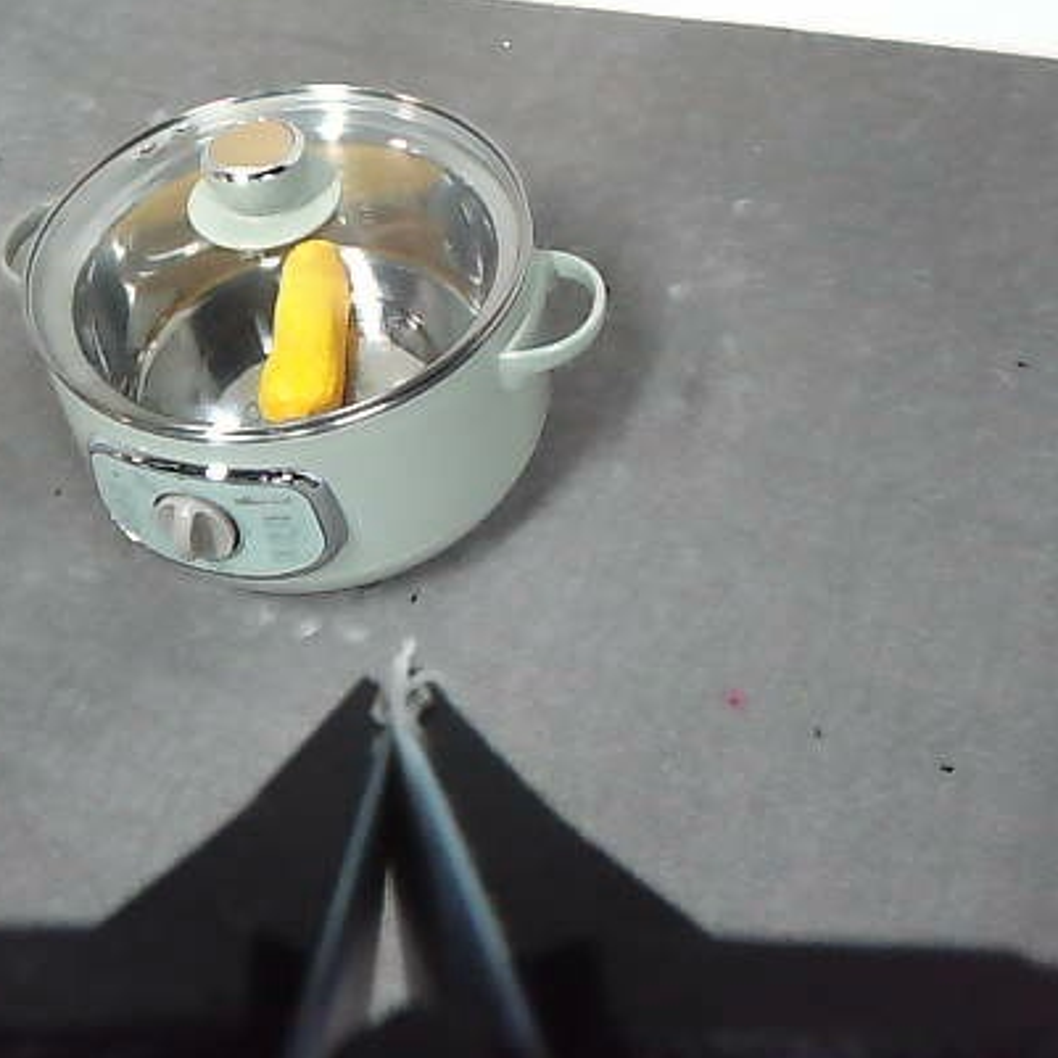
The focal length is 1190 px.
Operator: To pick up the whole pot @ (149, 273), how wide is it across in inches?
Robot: Somewhere near 8.9 inches.
